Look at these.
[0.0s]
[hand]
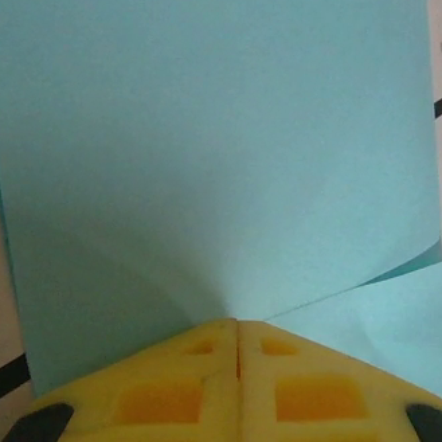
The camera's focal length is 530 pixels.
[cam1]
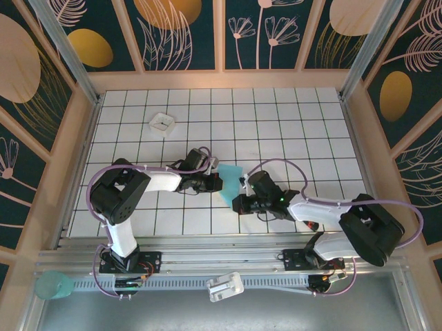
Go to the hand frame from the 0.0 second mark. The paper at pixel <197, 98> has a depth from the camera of 8.6 cm.
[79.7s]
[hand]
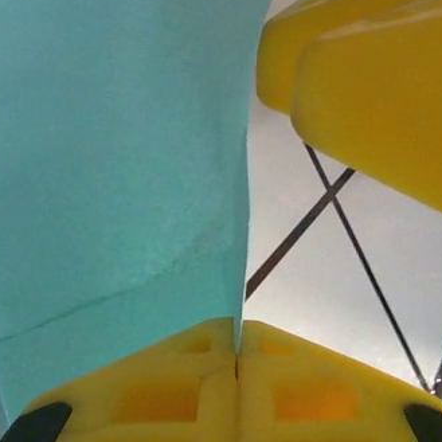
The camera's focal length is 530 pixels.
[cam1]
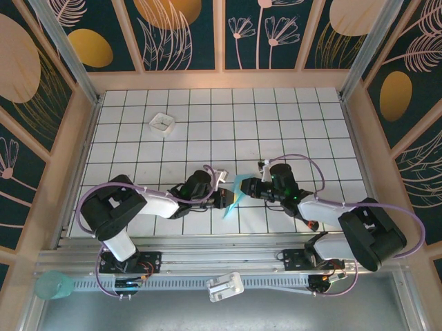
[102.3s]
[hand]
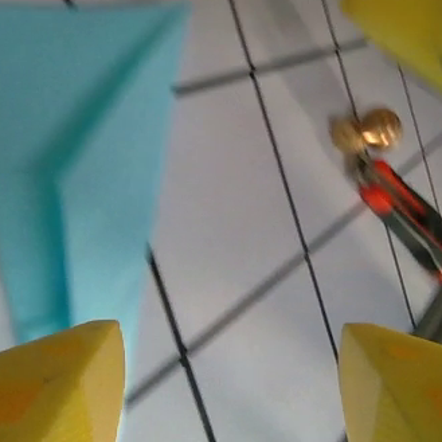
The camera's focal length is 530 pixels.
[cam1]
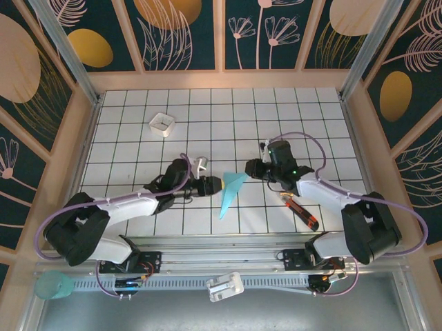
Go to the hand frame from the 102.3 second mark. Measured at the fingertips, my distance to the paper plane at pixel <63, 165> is 10.9 cm.
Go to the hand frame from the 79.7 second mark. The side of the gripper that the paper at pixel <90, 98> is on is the left.
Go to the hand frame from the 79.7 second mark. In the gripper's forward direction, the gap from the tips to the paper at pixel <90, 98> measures 6.2 cm.
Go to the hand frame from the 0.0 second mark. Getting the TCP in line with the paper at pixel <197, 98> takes 0.5 cm left and 4.2 cm up.
